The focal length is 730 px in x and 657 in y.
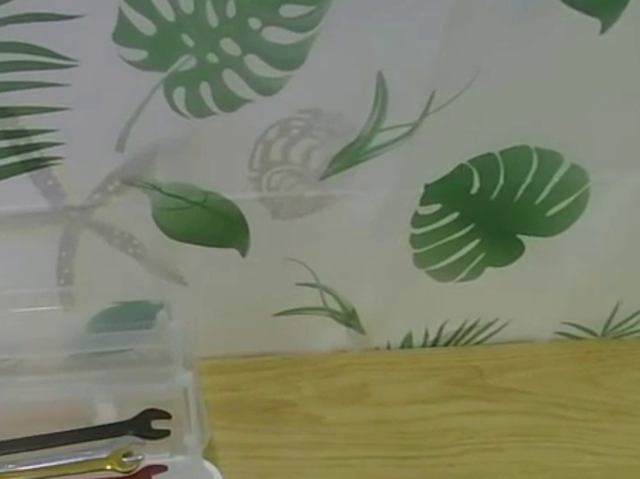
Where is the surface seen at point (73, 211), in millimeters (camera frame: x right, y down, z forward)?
(-185, -26, 540)

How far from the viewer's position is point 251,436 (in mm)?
611

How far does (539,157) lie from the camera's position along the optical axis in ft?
2.04

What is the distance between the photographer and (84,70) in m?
0.47

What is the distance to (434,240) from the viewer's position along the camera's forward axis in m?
0.64

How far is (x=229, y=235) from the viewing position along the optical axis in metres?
0.59

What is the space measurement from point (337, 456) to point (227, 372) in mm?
129

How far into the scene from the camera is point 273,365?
685 mm

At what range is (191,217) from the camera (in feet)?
1.86

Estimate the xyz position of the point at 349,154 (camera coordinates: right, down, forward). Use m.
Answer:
(0.019, -0.067, 0.565)

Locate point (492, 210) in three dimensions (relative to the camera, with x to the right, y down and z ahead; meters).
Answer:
(0.130, -0.023, 0.642)

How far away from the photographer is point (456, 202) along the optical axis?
0.62 m

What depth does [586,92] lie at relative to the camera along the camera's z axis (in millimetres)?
586
